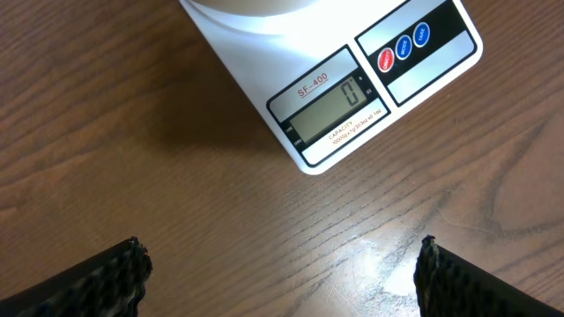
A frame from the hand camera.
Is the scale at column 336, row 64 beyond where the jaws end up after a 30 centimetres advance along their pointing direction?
no
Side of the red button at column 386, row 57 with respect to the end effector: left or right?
right
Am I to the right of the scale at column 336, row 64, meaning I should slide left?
no
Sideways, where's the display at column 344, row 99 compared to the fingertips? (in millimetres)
right: 41
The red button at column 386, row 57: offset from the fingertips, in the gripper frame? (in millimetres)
right: 69 / up: 49 / forward: 131
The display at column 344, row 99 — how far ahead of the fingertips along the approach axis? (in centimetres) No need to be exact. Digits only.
12
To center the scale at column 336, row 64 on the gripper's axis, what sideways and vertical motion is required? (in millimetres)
right: 35 / up: 45
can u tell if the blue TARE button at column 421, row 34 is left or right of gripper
right
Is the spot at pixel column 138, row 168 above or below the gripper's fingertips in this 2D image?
above
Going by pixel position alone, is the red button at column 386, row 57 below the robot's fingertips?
no
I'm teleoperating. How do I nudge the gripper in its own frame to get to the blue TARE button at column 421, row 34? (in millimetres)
right: 92 / up: 63 / forward: 137
